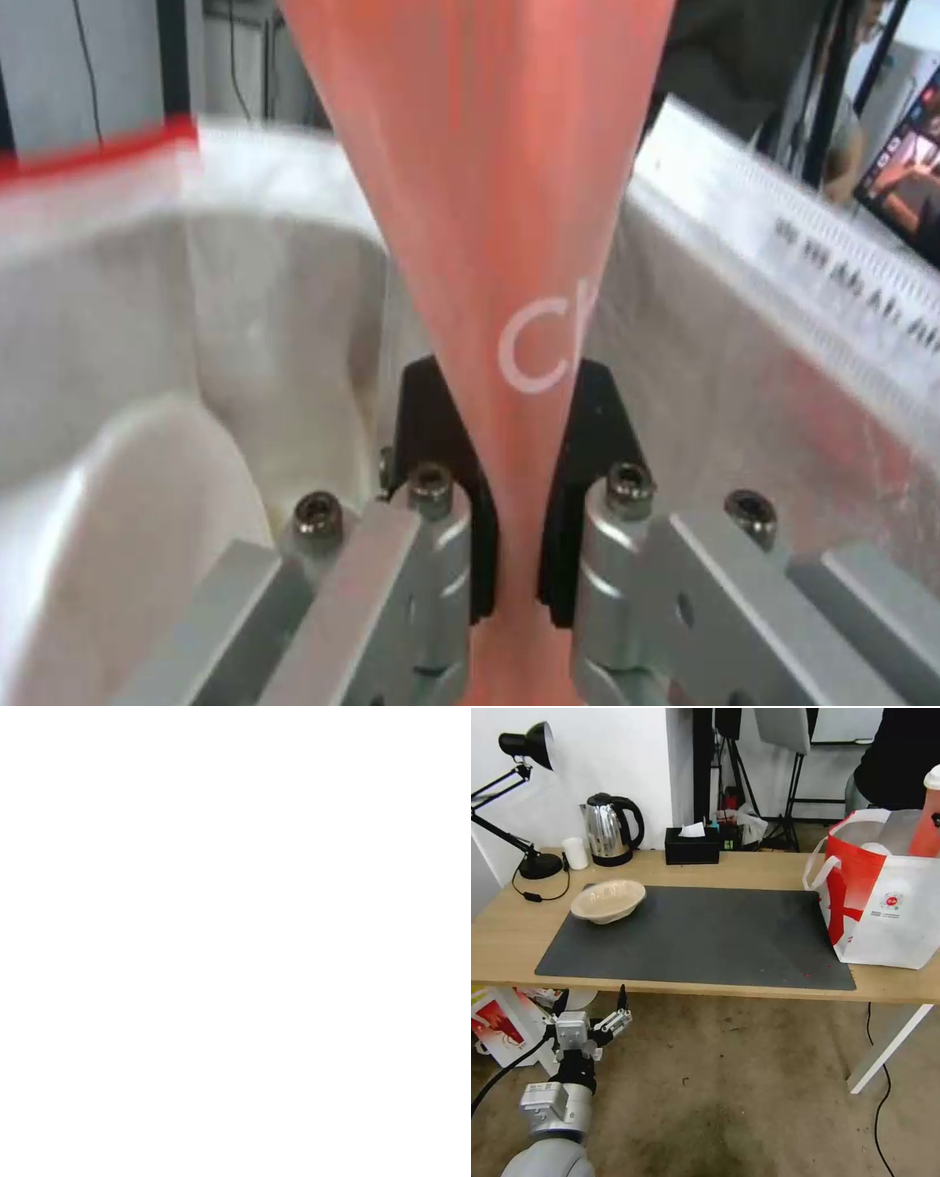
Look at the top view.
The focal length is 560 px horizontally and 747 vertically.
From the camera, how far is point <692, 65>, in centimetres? Looks like 71.6 centimetres.
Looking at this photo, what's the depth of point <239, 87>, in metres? 1.456 metres.
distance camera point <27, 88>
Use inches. Maybe 27.7 inches.
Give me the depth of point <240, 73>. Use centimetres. Depth: 145.4 centimetres.
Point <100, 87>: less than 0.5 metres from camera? No
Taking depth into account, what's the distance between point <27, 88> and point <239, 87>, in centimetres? Somewhere around 80.1 centimetres.
